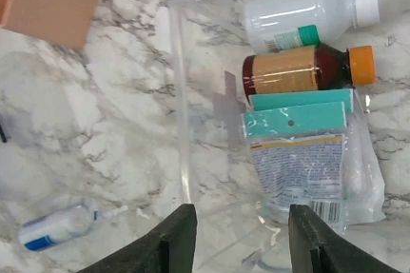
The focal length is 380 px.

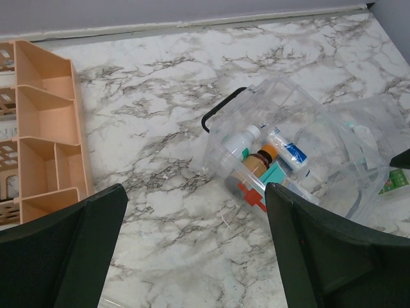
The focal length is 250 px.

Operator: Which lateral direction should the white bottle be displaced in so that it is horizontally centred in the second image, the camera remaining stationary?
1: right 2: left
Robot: 2
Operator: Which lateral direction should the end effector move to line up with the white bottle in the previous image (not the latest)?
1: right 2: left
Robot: 1
